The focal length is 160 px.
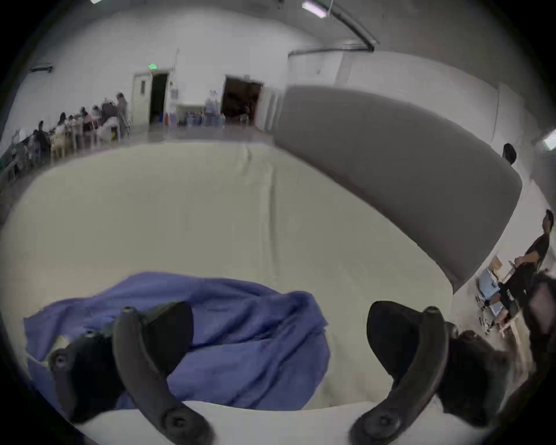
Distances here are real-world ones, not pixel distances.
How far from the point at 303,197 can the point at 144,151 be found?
900 millimetres

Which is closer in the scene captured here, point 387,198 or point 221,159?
point 387,198

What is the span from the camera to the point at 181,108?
415.3 cm

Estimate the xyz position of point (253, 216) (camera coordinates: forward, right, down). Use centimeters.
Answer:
(41.7, -6.4, -1.6)

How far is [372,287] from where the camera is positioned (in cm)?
31.3

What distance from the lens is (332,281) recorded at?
30.7 centimetres

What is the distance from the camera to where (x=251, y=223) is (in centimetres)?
39.3

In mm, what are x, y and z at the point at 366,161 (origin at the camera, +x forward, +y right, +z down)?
(646, 399, -280)

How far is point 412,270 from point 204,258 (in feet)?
1.855

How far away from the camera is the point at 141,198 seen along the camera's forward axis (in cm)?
36.0

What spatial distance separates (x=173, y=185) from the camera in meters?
0.444

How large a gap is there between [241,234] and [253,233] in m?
0.026

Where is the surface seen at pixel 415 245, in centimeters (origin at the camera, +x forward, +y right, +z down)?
(50.6, 54.8, 8.9)

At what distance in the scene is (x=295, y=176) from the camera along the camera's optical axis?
72.4 cm

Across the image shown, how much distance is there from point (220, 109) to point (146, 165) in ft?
22.270

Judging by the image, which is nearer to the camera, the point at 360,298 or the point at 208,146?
the point at 360,298

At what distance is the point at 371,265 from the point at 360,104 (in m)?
0.715

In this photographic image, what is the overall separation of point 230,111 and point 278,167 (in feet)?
23.389

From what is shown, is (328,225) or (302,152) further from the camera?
(302,152)

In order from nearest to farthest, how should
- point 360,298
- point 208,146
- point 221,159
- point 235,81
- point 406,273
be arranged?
point 360,298 < point 406,273 < point 221,159 < point 208,146 < point 235,81

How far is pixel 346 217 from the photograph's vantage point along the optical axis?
0.532 meters

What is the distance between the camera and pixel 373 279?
1.092 ft

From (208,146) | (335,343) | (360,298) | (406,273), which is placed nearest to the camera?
(335,343)
